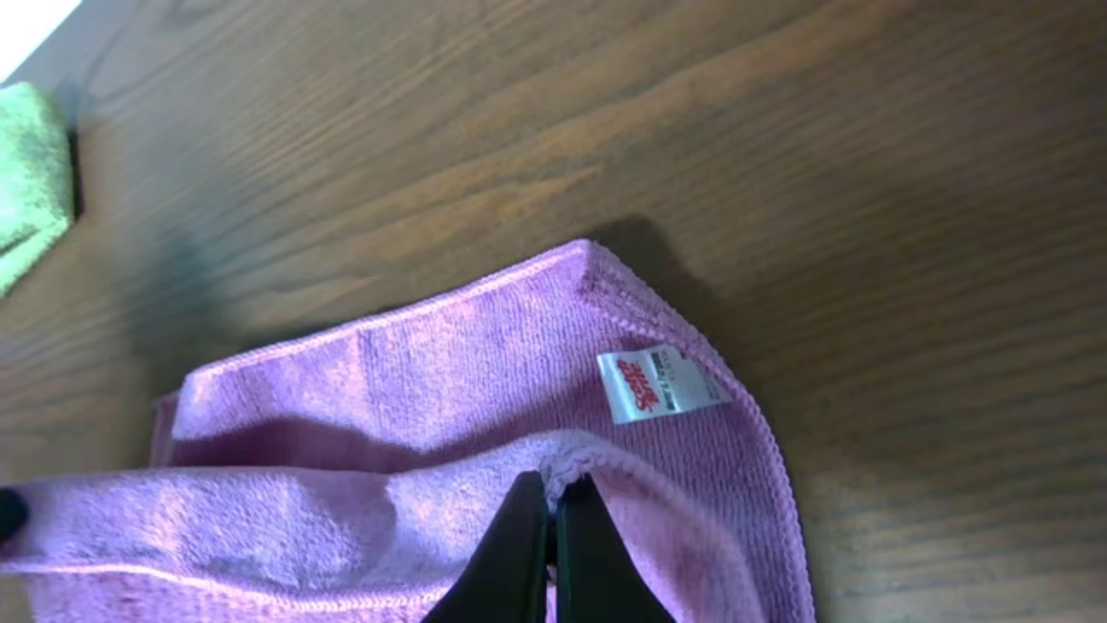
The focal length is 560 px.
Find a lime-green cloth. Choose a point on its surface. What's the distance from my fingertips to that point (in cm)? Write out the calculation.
Where the fingertips would meet: at (547, 515), depth ≈ 9.5 cm
Lime-green cloth: at (37, 170), depth ≈ 36.6 cm
Ahead = object depth - fingertip depth = 36.6 - 9.5 = 27.1 cm
Right of the fingertips ≈ -33.7 cm
Down from the fingertips ≈ -12.6 cm
Total distance = sqrt(ahead^2 + right^2 + down^2) = sqrt(27.1^2 + (-33.7)^2 + (-12.6)^2) = 45.0 cm
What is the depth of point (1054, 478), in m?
0.121
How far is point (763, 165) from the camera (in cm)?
16.3
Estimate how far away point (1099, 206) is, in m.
0.126
